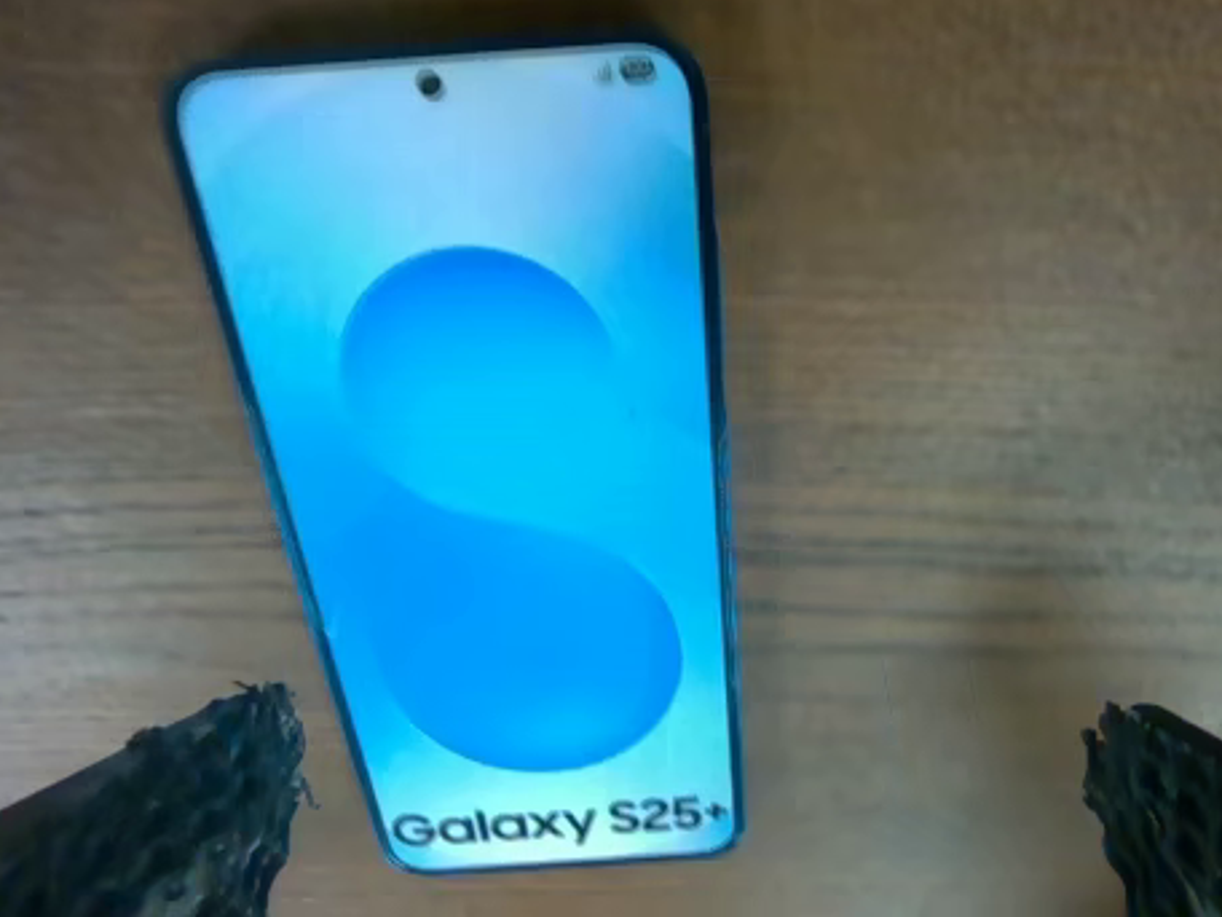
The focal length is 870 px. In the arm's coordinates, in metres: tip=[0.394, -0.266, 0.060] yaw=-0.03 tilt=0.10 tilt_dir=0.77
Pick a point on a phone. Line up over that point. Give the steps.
Phone: at (451, 197)
Going straight down, the gripper lands at: (683, 513)
Gap right in the picture ≈ -0.034 m
Gap up in the picture ≈ 0.051 m
Picture right, in the arm's axes = (cos(yaw), sin(yaw)) = (cos(-0.03), sin(-0.03)) = (1.000, -0.030)
Picture up, in the arm's axes = (-sin(yaw), cos(yaw)) = (0.030, 1.000)
Move = gap right × picture right + gap up × picture up = -0.034 × (1.000, -0.030) + 0.051 × (0.030, 1.000) = (-0.032, 0.052) m
Target = tip + move = (0.394, -0.266) + (-0.032, 0.052) = (0.362, -0.214) m
Length of the move = √((-0.032)² + 0.052²) = 0.061 m
Lined up to begin with (within 0.02 m)? 0.061 ≥ 0.02, so no
